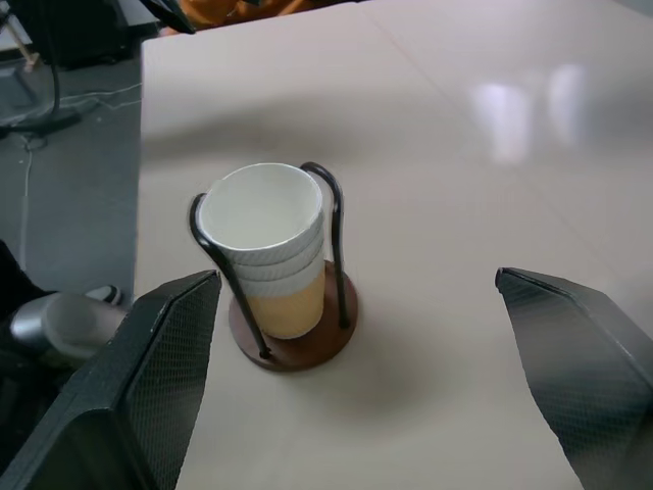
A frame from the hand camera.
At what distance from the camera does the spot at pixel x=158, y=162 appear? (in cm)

approximately 47.2 centimeters

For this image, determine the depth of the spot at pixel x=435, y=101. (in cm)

approximately 50.0 centimeters

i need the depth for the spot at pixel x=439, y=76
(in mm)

approximately 542 millimeters

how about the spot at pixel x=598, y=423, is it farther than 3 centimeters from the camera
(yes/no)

yes

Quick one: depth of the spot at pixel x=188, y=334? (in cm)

approximately 8.1 centimeters

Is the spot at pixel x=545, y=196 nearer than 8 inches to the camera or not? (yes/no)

no

